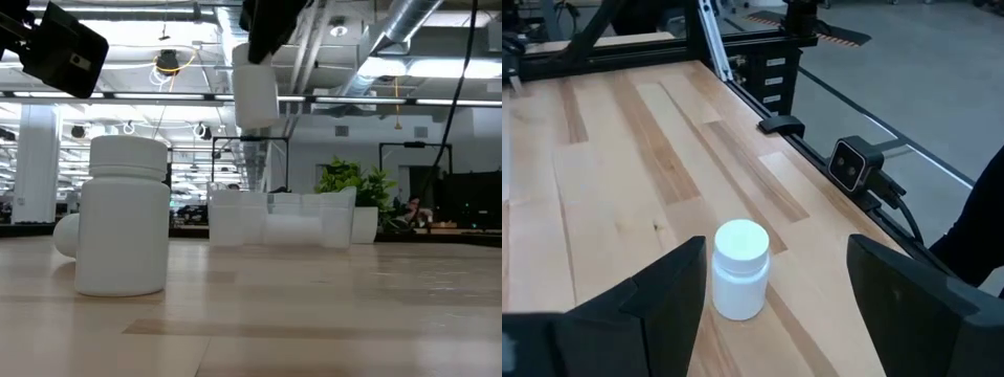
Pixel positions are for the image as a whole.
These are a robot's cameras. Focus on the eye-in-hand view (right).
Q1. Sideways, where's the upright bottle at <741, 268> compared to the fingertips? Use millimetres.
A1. 16 mm left

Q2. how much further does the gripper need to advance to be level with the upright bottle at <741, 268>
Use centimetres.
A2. 8.9 cm

